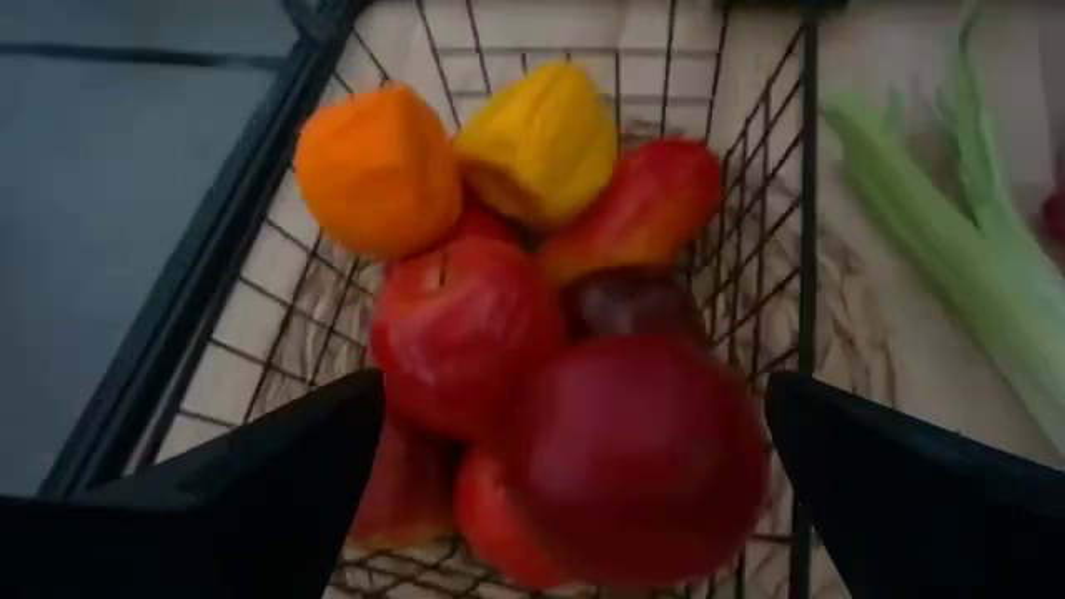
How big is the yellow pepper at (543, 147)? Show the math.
Actual size ≈ 6.9 cm
Opposite edges: (498, 90), (588, 203)
Size in pixels = √((588 - 498)² + (203 - 90)²) = 144 px
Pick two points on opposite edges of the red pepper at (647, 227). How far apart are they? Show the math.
Actual size ≈ 4.9 cm
Opposite edges: (605, 188), (675, 253)
Size in pixels = √((675 - 605)² + (253 - 188)²) = 96 px
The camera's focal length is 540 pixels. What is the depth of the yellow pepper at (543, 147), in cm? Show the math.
Distance from the camera = focal length × actual size / size in pixels = 540 × 6.9 / 144 = 25.9 cm
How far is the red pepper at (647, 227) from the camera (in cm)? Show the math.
Distance from the camera = focal length × actual size / size in pixels = 540 × 4.9 / 96 = 27.6 cm
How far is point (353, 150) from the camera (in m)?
0.214
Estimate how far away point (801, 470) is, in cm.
9.5
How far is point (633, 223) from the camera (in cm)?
27.0
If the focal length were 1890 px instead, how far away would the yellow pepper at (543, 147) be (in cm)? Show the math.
Distance from the camera = focal length × actual size / size in pixels = 1890 × 6.9 / 144 = 90.6 cm
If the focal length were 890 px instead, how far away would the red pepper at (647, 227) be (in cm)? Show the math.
Distance from the camera = focal length × actual size / size in pixels = 890 × 4.9 / 96 = 45.4 cm
